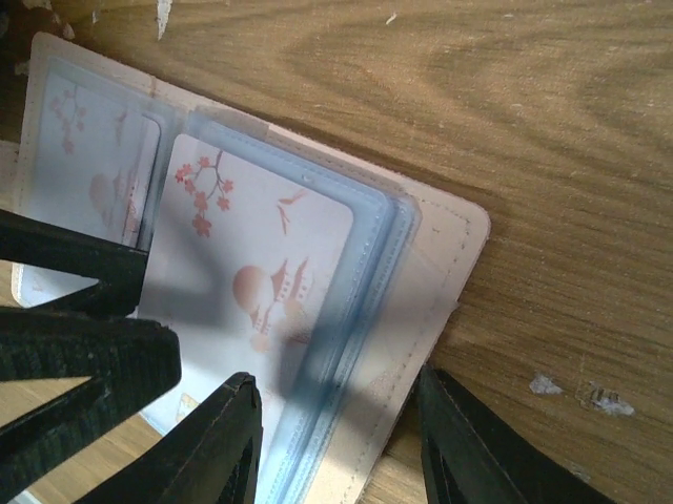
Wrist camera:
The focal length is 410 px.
1. How far would the fingers have to move in a straight line to touch the white scrap at (541, 385) (meters)? Round it.
0.04 metres
2. Give the distance from the end effector fingertips to the card at (248, 242). [meters] Round it.
0.04 metres
